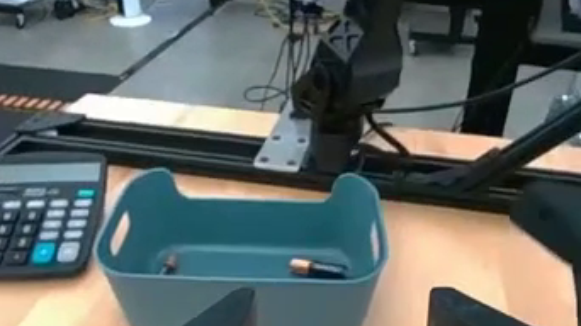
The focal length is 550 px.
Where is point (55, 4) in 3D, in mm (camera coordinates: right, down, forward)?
(-1738, -1162, 4206)

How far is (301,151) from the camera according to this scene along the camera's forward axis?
2.007 ft

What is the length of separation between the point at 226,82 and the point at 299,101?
2.589m

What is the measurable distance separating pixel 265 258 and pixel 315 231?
0.050 m

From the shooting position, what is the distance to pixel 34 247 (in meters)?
0.473

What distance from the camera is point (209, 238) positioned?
1.620 ft

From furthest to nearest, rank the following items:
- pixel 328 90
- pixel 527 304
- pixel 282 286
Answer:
1. pixel 328 90
2. pixel 527 304
3. pixel 282 286

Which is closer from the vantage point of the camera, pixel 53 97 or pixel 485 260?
pixel 485 260

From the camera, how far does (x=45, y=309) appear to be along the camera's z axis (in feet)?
1.416

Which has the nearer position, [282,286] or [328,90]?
[282,286]

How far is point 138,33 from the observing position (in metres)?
3.843

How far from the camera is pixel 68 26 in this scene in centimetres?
397.6

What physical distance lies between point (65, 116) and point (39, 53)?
3116mm

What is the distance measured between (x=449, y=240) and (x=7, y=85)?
119.91 inches

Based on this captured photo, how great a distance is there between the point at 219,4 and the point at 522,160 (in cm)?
417.0

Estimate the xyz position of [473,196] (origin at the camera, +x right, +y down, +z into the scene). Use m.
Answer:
(0.186, 0.034, 0.558)

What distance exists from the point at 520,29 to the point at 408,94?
6.586 feet

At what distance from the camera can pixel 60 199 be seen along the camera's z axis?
1.705 feet

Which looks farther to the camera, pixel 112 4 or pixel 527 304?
pixel 112 4

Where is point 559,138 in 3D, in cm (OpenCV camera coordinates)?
(24.9, -2.2, 51.0)

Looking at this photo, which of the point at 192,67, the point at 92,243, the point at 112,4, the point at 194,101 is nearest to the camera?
the point at 92,243

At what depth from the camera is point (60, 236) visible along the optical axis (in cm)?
48.5

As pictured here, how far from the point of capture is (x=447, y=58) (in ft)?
10.985
